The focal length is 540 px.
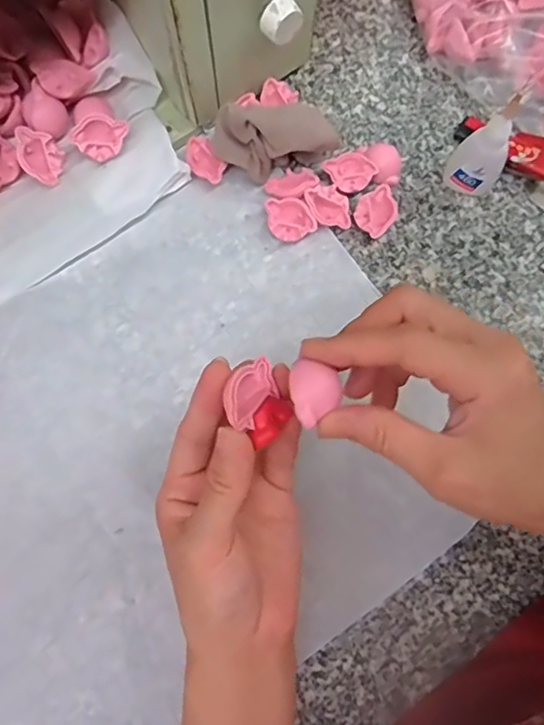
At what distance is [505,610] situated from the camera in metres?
0.334

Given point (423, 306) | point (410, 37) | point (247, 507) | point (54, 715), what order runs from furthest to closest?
point (410, 37) > point (54, 715) > point (247, 507) > point (423, 306)

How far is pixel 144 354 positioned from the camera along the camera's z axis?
1.199 feet

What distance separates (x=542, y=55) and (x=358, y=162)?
0.157m

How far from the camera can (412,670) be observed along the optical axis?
0.326 meters

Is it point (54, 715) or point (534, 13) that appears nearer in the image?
point (54, 715)

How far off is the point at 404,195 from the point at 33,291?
0.889 feet

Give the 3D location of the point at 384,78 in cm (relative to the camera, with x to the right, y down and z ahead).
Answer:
(8.7, -21.8, 41.8)

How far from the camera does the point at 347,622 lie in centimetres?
33.1

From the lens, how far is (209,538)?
23.3 centimetres

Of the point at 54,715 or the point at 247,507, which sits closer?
the point at 247,507

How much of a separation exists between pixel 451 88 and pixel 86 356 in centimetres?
33.6

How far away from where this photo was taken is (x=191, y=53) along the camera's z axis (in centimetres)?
32.6

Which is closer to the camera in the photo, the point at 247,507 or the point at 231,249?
the point at 247,507

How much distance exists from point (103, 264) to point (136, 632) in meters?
0.239

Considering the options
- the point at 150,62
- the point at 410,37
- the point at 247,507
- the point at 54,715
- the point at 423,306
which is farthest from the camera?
the point at 410,37

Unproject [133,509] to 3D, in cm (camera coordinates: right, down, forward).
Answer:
(-8.7, 9.3, 34.2)

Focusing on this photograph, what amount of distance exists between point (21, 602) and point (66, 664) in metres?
0.045

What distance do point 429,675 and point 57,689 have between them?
219 millimetres

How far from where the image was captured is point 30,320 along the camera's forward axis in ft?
1.202

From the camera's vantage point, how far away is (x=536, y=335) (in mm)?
374

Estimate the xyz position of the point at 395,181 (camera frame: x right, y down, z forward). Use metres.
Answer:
(0.090, -0.131, 0.394)

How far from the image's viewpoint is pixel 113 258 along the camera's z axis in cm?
38.1
